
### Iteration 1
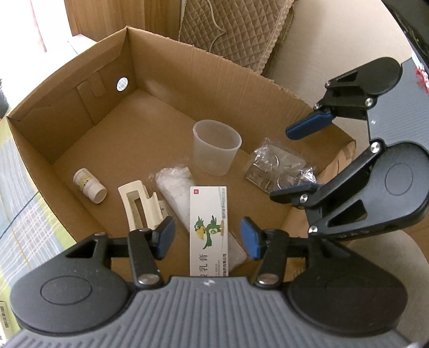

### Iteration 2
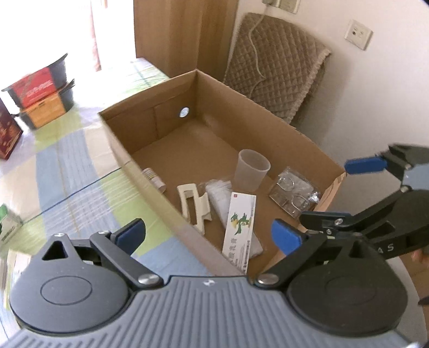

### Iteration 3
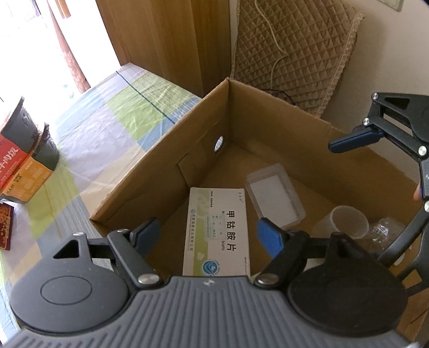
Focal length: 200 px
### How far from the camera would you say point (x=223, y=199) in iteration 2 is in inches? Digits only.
13.2

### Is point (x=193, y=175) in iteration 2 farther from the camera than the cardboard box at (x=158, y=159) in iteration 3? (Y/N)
Y.

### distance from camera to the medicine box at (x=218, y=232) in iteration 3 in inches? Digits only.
8.8

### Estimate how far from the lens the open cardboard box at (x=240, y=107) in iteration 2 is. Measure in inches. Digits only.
13.6

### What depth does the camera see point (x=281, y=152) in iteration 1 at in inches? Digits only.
9.0

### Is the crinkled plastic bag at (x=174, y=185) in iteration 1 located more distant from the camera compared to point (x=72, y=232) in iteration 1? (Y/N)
Y.

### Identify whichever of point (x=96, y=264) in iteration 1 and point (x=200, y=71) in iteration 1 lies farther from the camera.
point (x=200, y=71) in iteration 1

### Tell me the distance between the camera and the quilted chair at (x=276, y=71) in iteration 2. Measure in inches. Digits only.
27.7

